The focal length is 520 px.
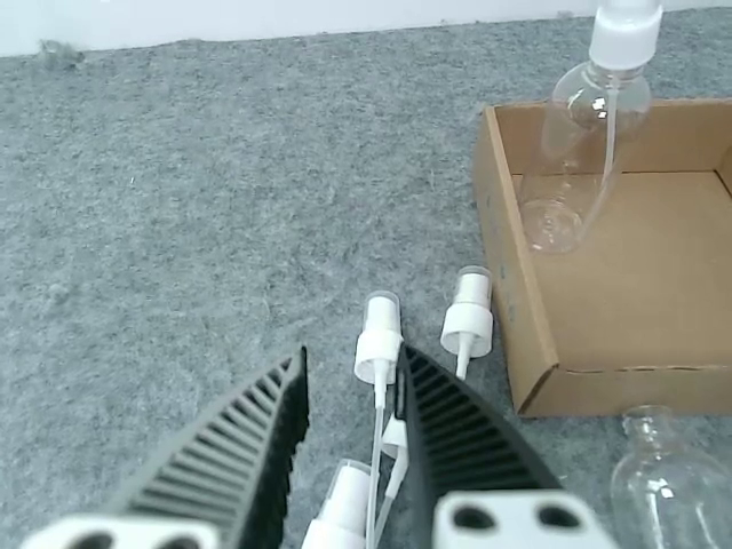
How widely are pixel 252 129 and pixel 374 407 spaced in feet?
0.831

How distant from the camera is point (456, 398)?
107 mm

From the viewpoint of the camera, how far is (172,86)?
451mm

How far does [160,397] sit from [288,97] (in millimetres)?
271

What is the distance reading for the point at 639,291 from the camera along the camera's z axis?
307 mm

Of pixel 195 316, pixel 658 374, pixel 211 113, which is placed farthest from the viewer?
pixel 211 113

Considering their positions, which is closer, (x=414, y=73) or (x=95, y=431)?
(x=95, y=431)

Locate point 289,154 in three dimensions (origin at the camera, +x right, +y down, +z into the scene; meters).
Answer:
(-0.057, -0.095, 0.393)

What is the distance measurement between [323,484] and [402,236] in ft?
0.536

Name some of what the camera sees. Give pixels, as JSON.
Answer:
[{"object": "box wall", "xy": [509, 287]}]

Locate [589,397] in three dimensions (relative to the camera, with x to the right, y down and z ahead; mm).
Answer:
(104, 55, 240)

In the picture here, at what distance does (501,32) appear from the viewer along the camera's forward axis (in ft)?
1.565

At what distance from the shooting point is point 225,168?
1.269 feet

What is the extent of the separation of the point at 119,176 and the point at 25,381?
16.5 centimetres

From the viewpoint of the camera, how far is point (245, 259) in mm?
335

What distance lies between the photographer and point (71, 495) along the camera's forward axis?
0.254 metres

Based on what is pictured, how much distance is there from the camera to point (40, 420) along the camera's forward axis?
0.912 ft

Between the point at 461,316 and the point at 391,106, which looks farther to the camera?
the point at 391,106
